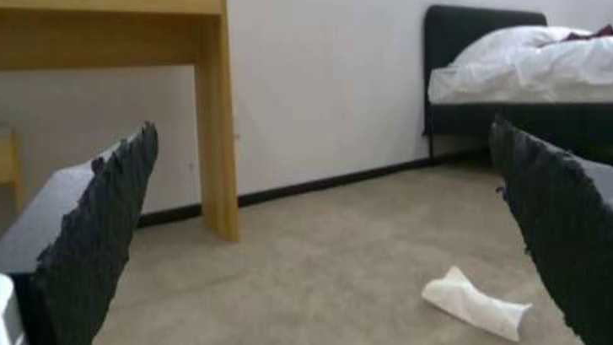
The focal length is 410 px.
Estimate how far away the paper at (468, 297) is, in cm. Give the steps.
True size: about 21.9 cm
Endpoints: (433, 280), (519, 323)
Size in the image = sqrt((519 - 433)^2 + (323 - 280)^2) = 96 px
Distance = focal length * true size / size in the image = 410 * 21.9 / 96 = 93.5 cm
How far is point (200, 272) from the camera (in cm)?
138.2
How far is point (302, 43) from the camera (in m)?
2.29
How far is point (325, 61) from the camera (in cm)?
236.7
